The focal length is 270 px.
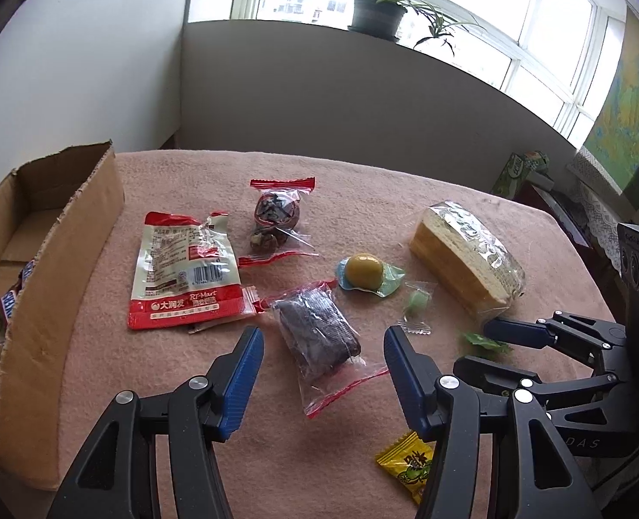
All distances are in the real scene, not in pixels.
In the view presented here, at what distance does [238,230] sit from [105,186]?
121 mm

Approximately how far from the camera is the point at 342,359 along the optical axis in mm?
120

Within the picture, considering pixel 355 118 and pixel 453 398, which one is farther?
pixel 355 118

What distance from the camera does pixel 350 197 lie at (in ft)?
0.867

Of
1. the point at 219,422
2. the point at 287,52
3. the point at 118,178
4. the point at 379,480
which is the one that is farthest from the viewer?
the point at 287,52

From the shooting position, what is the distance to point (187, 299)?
0.494 feet

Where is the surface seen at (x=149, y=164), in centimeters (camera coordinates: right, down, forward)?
(-19.7, -11.0, 24.6)

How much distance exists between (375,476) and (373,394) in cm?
5.0

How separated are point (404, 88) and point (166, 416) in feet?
2.638

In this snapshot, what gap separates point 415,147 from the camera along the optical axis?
0.742m

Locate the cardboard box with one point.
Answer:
[57, 243]

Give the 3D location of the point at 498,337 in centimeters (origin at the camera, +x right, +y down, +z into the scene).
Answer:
(13.7, 6.0, 16.3)

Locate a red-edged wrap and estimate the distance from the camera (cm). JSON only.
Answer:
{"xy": [279, 218], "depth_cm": 18.3}

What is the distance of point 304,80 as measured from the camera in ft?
1.902

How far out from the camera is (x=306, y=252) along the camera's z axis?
0.199 metres

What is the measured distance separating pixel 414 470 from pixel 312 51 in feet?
2.522

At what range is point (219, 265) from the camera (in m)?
0.167

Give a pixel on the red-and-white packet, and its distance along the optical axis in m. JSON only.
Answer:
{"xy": [182, 269], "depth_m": 0.159}

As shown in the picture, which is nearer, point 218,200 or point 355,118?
point 218,200

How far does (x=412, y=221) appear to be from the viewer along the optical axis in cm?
25.8
